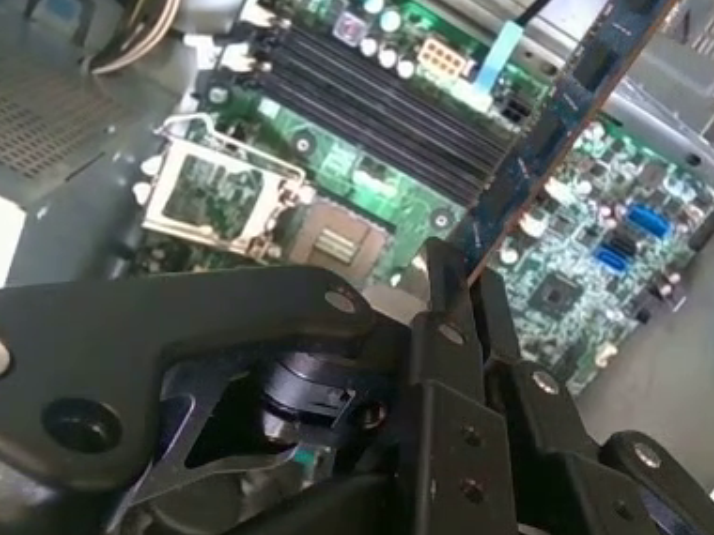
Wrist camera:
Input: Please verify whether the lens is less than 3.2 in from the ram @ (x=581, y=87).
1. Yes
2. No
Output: 2.
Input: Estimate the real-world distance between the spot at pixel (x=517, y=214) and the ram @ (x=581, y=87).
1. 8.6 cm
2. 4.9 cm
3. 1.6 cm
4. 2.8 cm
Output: 4.
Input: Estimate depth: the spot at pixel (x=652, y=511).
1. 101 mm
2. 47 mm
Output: 1.
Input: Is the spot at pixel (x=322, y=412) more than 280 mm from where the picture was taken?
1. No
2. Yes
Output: 1.
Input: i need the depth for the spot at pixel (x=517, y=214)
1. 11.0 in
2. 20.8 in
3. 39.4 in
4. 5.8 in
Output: 4.
